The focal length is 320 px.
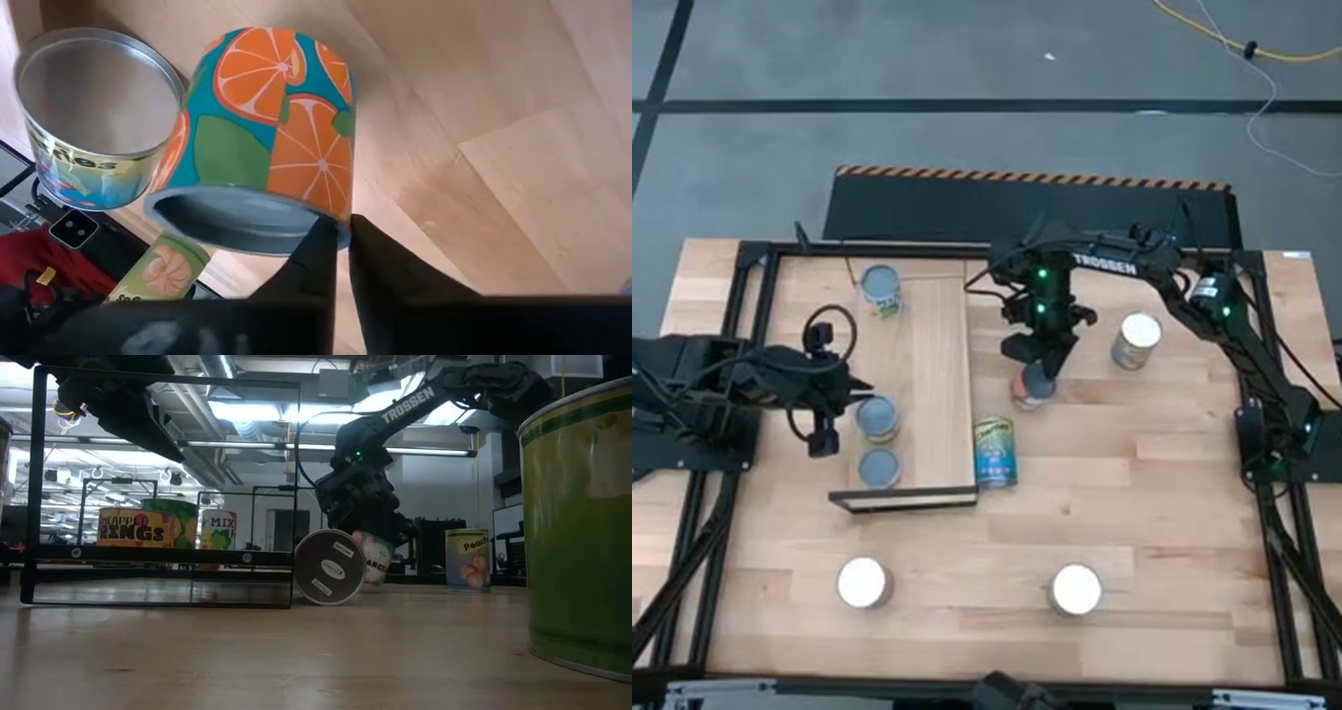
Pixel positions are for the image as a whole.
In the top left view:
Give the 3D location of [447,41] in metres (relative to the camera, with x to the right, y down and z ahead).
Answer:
(0.042, -0.044, 0.104)

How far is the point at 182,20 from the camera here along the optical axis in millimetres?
145

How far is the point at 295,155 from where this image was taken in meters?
0.084

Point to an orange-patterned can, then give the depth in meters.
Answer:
(267, 128), 0.084 meters

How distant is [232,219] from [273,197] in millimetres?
49

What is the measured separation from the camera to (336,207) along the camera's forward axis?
8.8 cm

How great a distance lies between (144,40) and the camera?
166 millimetres

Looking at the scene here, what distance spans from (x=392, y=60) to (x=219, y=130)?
6.9cm

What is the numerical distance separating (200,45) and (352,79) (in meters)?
0.081

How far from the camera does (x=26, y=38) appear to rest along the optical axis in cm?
13.7

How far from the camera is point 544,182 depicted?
124 millimetres

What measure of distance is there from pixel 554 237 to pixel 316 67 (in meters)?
0.129

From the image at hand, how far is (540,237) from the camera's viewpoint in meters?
0.145

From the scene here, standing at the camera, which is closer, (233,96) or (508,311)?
(508,311)

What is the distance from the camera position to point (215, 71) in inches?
3.65

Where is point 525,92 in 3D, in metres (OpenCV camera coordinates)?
(0.068, -0.028, 0.104)

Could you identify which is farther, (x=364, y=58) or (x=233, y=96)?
(x=364, y=58)

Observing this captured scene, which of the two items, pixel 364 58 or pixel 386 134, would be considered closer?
pixel 364 58
